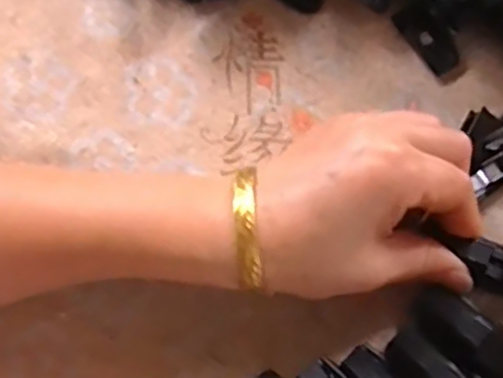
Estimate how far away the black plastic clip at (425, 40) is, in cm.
33.4
